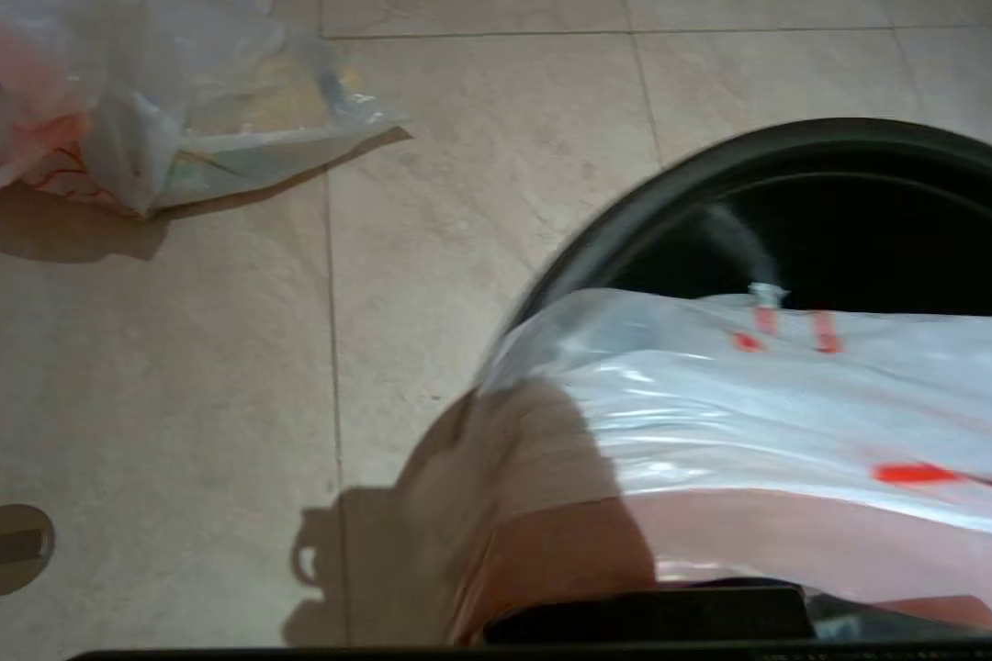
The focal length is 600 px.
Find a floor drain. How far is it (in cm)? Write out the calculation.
Pixel: (5, 544)
Opposite edges: (4, 506), (4, 594)
Apparent span = 594 - 506 = 88 px
Actual span ~ 5.9 cm
Depth = focal length * actual span / apparent span = 600 * 5.9 / 88 = 40.2 cm
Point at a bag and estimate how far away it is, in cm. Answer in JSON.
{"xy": [225, 106], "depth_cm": 45.6}
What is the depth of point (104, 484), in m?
0.428
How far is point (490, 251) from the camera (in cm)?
52.9
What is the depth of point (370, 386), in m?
0.477
